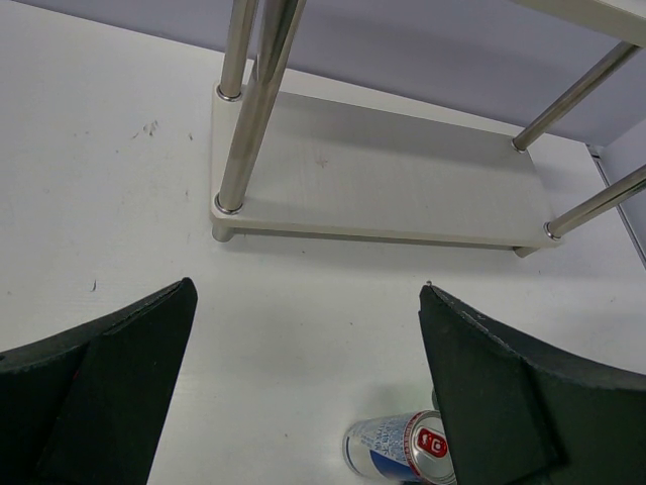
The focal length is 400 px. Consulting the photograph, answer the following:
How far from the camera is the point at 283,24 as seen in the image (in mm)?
235

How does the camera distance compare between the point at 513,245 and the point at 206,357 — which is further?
the point at 513,245

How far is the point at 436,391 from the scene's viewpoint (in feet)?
0.420

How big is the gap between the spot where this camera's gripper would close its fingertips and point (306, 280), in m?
0.326

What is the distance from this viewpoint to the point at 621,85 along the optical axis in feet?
2.381

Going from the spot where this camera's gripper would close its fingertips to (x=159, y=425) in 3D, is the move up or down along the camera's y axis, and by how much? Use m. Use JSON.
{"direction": "down", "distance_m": 0.037}

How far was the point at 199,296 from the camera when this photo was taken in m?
0.422

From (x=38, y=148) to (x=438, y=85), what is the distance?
0.601m

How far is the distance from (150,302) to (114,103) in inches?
18.53

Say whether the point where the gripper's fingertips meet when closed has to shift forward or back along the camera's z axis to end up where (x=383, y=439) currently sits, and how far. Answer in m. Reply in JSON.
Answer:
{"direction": "forward", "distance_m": 0.184}

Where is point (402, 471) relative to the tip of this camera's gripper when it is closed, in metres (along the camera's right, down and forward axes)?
(0.070, 0.160, 0.159)

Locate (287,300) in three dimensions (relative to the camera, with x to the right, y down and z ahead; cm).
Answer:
(-3.9, 6.3, 45.3)

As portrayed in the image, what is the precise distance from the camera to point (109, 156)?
0.458 m

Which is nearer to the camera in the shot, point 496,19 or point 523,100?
point 496,19

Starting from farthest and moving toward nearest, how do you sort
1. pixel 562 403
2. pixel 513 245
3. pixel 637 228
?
pixel 637 228
pixel 513 245
pixel 562 403

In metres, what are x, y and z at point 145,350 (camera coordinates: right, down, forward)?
(-0.049, 0.029, 0.109)

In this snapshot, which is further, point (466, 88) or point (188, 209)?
point (466, 88)

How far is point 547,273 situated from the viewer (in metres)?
0.623

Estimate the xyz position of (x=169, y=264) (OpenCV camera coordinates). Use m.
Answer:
(-0.165, 0.021, 0.426)

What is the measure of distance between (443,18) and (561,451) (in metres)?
0.646

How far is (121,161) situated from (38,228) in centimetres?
11.7

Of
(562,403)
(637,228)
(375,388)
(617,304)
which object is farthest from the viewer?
(637,228)

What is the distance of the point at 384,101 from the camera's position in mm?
668

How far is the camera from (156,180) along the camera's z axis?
0.465 m

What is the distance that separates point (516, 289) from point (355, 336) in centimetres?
28.0

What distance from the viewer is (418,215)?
0.493 metres
